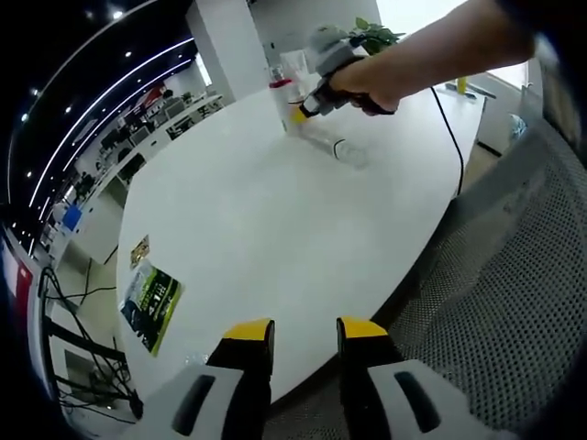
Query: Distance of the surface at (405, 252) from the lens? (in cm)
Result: 17.6
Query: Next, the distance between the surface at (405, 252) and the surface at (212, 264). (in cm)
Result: 22.5
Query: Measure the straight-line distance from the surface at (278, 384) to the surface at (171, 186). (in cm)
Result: 48.8
